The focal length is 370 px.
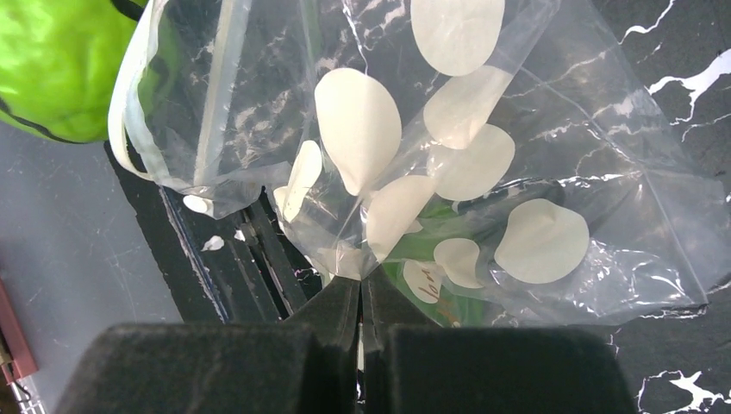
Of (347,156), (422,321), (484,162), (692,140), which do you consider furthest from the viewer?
(692,140)

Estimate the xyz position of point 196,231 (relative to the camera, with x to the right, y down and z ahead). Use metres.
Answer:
(-0.157, 0.019, 0.344)

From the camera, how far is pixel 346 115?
0.106 m

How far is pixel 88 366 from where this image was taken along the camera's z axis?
3.2cm

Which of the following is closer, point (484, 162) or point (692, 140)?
point (484, 162)

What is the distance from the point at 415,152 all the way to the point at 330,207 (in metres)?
0.031

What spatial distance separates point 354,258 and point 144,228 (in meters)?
0.337

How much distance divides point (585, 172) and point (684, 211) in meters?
0.048

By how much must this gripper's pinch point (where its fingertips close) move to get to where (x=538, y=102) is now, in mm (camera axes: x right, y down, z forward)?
(93, -76, 47)

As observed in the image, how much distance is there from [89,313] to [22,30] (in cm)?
43.2

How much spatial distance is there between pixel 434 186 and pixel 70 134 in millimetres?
146

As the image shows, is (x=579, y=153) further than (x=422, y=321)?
Yes

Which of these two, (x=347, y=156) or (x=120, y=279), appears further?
(x=120, y=279)

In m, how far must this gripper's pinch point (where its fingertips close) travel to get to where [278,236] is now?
0.169

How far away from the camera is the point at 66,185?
1.381 ft

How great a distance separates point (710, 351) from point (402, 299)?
0.658ft

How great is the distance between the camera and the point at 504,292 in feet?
0.644

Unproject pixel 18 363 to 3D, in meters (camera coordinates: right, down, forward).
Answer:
(-0.486, 0.213, 0.518)

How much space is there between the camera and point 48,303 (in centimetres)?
48.8

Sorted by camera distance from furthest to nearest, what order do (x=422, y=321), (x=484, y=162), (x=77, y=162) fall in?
(x=77, y=162), (x=484, y=162), (x=422, y=321)

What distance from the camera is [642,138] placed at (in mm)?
184

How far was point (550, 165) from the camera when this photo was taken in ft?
0.651

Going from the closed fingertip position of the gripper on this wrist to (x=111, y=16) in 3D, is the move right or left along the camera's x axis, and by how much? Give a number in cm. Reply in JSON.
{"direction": "left", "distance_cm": 9.4}

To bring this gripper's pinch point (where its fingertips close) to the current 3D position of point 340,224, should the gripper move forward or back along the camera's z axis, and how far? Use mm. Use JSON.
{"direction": "back", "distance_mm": 34}

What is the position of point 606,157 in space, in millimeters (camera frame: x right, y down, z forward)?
(122, -27, 188)

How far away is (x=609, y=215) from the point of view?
18.8cm

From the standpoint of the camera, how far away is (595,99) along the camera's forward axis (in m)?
0.189
